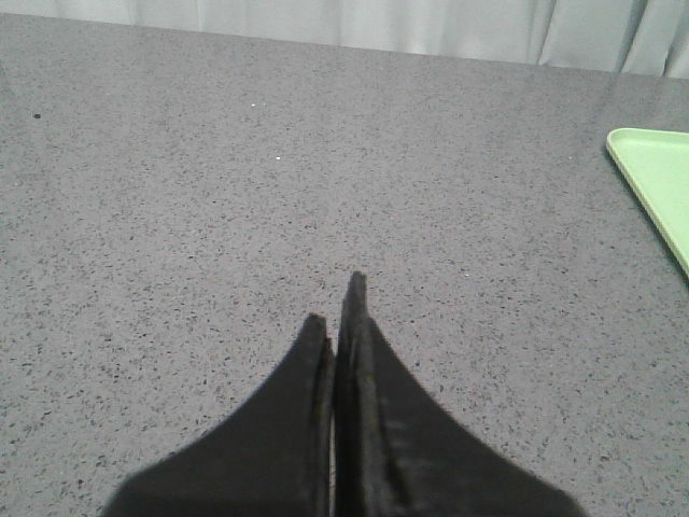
Prompt: Depth of the spot at pixel (x=106, y=403) from the viewer?
Response: 28.5 centimeters.

Prompt: Depth of the spot at pixel (x=589, y=94) from the viewer?
Response: 63.2 centimeters.

Prompt: Depth of the spot at pixel (x=345, y=191) from the viewer?
Response: 44.7 centimeters.

Prompt: Depth of the spot at pixel (x=509, y=485) from the viewer?
Response: 6.2 centimeters.

Prompt: Depth of the spot at pixel (x=643, y=313) from the viewer?
Response: 36.4 centimeters.

Prompt: Depth of the spot at pixel (x=613, y=346) from the viewer?
Response: 34.0 centimeters.

Prompt: Let me know the depth of the spot at pixel (x=630, y=157).
Response: 51.8 centimeters.

